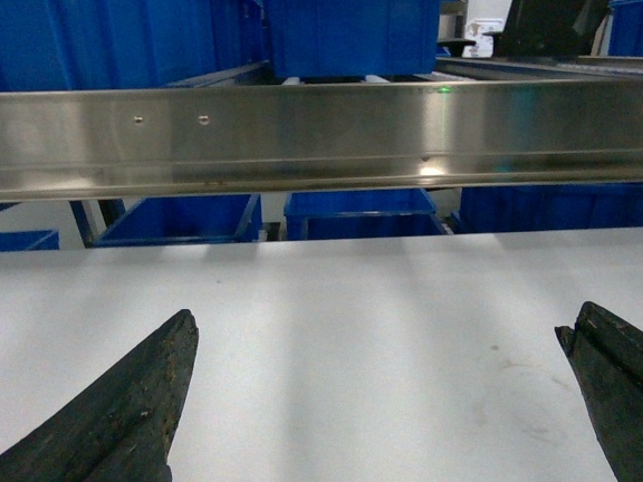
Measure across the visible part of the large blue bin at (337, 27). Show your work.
Actual span ≈ 31.5 cm
Edges: (268, 29), (436, 25)
Span in pixels = √((436 - 268)² + (29 - 25)²) = 168 px
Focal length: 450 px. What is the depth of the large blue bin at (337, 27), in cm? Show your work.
Distance from the camera = focal length × actual span / span in pixels = 450 × 31.5 / 168 = 84.4 cm
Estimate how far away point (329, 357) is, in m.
0.366
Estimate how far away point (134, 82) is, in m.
0.484
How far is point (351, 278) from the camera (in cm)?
45.4
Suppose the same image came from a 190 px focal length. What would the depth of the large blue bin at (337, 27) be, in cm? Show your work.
Distance from the camera = focal length × actual span / span in pixels = 190 × 31.5 / 168 = 35.6 cm
